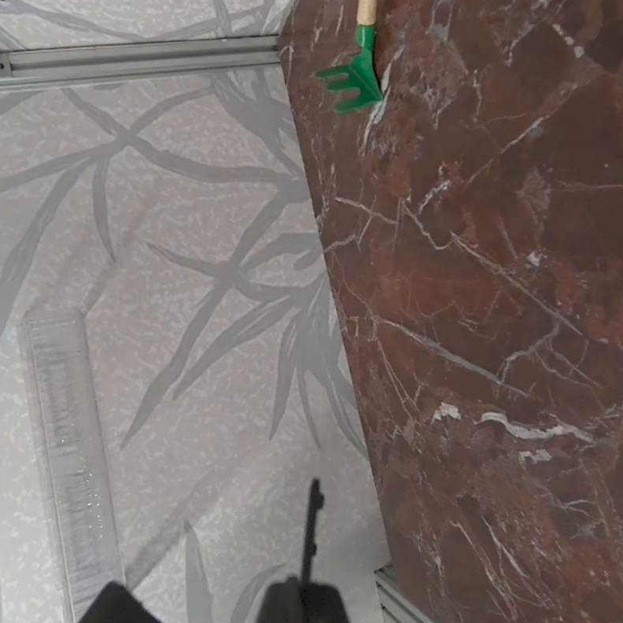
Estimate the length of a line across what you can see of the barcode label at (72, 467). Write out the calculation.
Physical size ≈ 7.7 cm
Opposite edges: (40, 473), (104, 463)
Size in pixels = sqrt((104 - 40)^2 + (473 - 463)^2) = 65 px
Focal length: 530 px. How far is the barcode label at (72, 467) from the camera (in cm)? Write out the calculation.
Depth = focal length * physical size / size in pixels = 530 * 7.7 / 65 = 62.8 cm
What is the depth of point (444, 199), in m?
0.439
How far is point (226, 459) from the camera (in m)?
0.722
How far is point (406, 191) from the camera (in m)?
0.494
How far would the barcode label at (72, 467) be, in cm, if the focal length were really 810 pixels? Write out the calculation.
Depth = focal length * physical size / size in pixels = 810 * 7.7 / 65 = 96.0 cm
